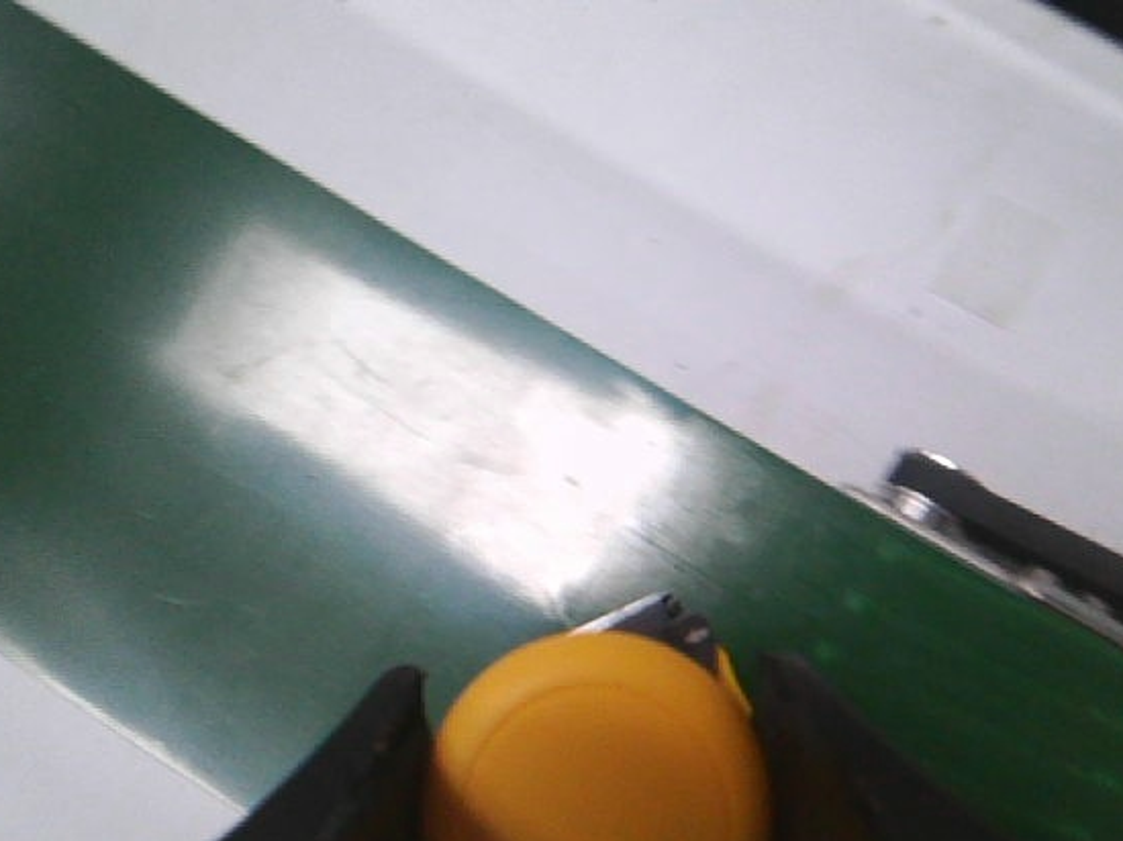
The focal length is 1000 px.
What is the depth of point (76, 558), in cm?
26.2
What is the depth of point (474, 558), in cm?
25.8
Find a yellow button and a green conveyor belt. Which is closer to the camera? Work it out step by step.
Yellow button: at (599, 801), depth: about 9.9 cm
Green conveyor belt: at (262, 460), depth: about 26.3 cm
Depths: 9.9 < 26.3
Closer to the camera: yellow button
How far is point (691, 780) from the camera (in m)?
0.098
